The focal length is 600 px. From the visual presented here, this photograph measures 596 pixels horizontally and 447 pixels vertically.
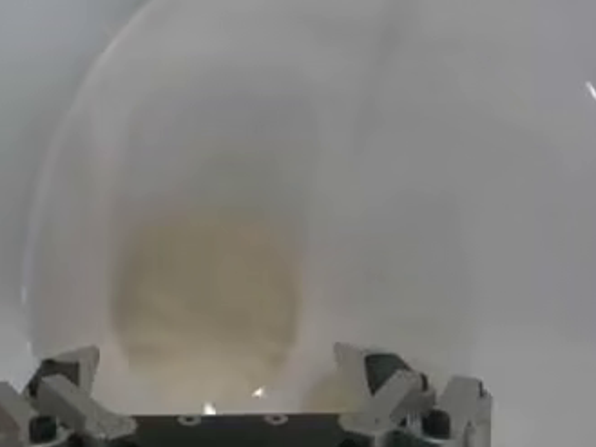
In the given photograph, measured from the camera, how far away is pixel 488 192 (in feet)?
0.943

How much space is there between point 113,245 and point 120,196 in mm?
20

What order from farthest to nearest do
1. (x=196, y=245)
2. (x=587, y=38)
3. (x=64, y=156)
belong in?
1. (x=587, y=38)
2. (x=196, y=245)
3. (x=64, y=156)

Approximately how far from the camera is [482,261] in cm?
28.9

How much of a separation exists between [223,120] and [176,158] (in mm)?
26

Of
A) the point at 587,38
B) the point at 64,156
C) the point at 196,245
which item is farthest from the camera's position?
the point at 587,38

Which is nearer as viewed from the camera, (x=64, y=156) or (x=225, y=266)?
(x=64, y=156)

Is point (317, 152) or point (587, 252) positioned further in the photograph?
point (587, 252)

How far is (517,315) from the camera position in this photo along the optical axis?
0.294 m

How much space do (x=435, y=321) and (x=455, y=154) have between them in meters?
0.075

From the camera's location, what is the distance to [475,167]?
28.5cm

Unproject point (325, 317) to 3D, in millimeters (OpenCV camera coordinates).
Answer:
(11, 41, 269)

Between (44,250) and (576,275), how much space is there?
24.0 cm

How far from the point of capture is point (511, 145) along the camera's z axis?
28.9 cm

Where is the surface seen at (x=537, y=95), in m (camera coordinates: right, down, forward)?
(0.104, -0.057, 0.287)

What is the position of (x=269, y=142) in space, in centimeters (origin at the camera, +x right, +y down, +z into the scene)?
(-1.3, -3.5, 25.7)

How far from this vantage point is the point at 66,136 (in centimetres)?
22.4

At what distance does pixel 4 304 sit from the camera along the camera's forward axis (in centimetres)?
23.3

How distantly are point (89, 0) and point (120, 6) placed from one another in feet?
0.043

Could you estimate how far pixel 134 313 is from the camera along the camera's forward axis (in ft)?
0.796

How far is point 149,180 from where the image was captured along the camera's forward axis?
241mm

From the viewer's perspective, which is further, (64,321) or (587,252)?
(587,252)

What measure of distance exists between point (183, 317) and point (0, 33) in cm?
14.2
